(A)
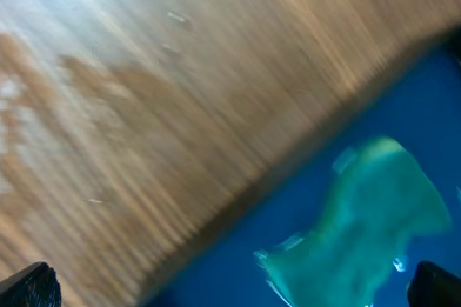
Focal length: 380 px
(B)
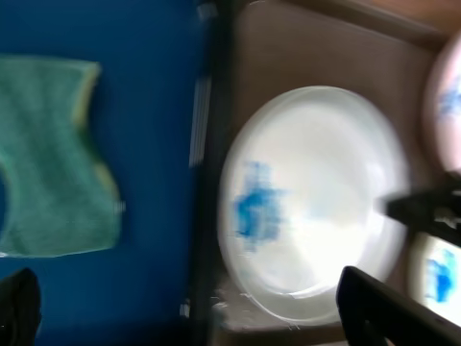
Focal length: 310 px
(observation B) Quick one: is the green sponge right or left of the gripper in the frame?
Left
